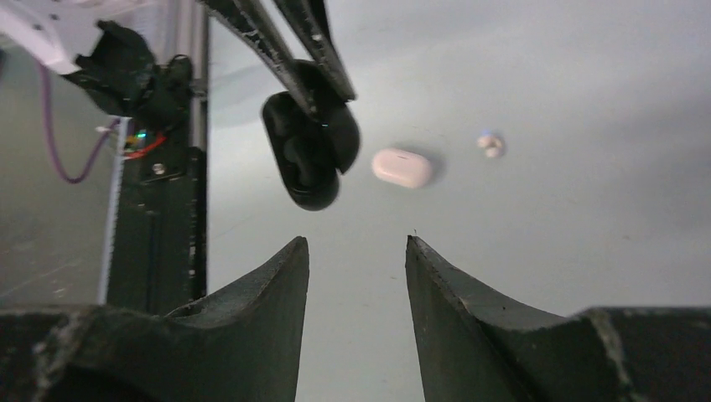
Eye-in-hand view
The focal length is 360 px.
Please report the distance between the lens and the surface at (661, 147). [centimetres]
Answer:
It's about 37.1 cm away.
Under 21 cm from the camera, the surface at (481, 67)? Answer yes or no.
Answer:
no
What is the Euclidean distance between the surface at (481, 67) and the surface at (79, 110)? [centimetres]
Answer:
61.5 cm or so.
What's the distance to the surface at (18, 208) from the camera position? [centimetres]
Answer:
It's roughly 52.9 cm from the lens.
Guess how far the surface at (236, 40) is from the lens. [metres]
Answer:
Close to 0.551 m.
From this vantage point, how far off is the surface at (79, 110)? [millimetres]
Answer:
Estimated at 572 mm.
